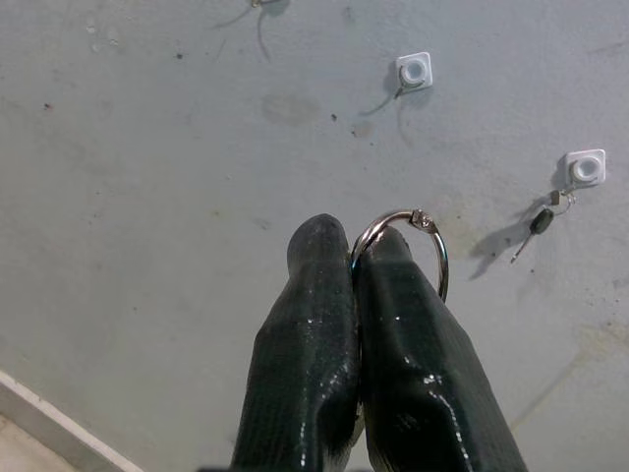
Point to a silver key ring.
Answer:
(428,243)

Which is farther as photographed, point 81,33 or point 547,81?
point 81,33

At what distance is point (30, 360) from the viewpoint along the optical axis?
80.4 cm

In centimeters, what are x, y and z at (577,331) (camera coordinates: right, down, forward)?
(35.0, 13.5, 52.7)

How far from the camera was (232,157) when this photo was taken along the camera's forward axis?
579 mm

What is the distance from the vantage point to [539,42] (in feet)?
1.53

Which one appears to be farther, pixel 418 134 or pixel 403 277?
pixel 418 134

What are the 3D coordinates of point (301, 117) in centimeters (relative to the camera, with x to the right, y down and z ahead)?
(-1.8, -15.3, 54.4)

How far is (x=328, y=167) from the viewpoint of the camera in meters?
0.55

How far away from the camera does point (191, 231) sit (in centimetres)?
62.1

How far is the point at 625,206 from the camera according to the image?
0.48m

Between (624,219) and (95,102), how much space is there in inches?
29.61

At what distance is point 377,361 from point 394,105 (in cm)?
49.6

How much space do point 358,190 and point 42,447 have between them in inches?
33.32

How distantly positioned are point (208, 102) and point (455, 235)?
39.0 cm

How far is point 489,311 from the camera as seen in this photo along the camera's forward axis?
0.55 metres

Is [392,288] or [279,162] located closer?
[392,288]

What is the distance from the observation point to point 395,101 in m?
0.51
